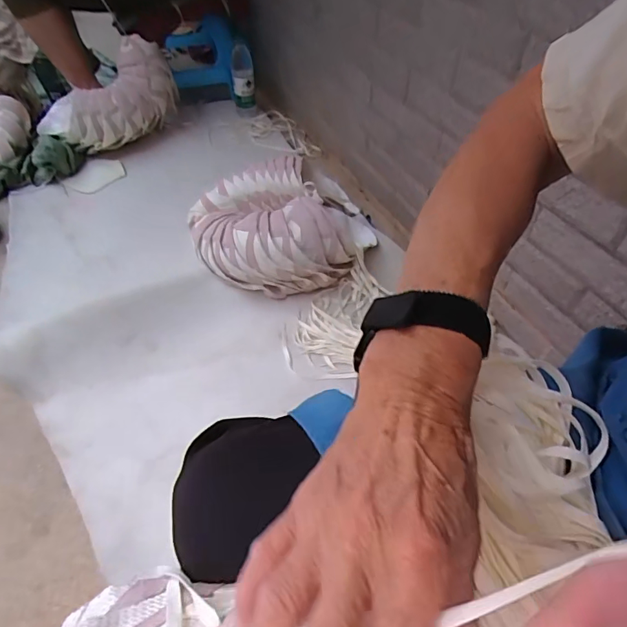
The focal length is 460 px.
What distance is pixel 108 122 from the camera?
130.4 cm

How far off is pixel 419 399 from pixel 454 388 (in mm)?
18

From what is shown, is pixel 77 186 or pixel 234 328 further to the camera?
pixel 77 186

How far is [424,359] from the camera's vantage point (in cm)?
21.6

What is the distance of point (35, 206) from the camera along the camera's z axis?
1.220 meters

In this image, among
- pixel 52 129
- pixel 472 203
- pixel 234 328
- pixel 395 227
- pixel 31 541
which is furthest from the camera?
pixel 52 129

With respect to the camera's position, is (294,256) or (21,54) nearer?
(294,256)

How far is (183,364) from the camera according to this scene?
2.863 ft

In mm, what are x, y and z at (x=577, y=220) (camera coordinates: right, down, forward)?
(361, -128, 624)

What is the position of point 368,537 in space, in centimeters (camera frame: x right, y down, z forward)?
(2.1, 8.3, 16.9)

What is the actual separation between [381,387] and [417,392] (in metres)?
0.018

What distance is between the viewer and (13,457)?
77.1 cm

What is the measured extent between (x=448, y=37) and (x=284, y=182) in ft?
1.401

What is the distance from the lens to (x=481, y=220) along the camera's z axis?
26.2cm

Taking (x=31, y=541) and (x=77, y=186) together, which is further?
(x=77, y=186)

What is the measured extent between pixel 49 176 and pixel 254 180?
707mm

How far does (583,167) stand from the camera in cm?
26.0

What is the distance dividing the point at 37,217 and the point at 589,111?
128.7 centimetres

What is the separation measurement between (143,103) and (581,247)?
1.232 m

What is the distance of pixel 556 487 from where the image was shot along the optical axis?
10.30 inches

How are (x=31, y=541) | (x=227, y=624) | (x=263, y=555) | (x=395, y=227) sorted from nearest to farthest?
(x=263, y=555), (x=227, y=624), (x=31, y=541), (x=395, y=227)

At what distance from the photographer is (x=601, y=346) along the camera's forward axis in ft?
1.263

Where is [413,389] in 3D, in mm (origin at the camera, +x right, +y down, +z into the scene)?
(46, 35, 209)
